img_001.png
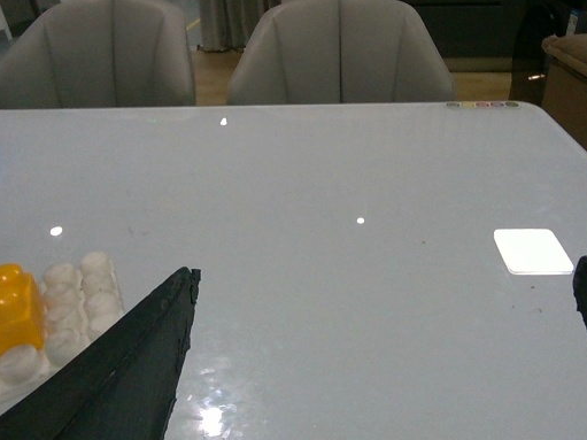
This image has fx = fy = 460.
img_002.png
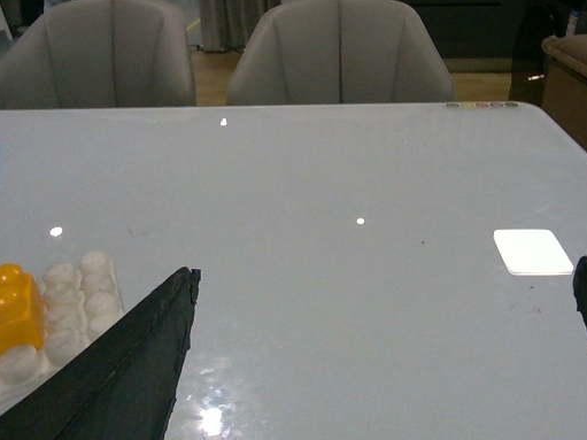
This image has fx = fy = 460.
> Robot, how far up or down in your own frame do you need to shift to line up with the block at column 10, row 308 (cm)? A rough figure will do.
down: 20
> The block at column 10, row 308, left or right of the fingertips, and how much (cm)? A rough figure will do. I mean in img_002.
left: 26
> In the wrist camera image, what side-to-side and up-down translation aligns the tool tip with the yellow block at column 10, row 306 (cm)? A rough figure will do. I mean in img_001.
left: 26, then down: 20
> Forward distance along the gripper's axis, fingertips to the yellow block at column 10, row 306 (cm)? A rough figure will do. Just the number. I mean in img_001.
18
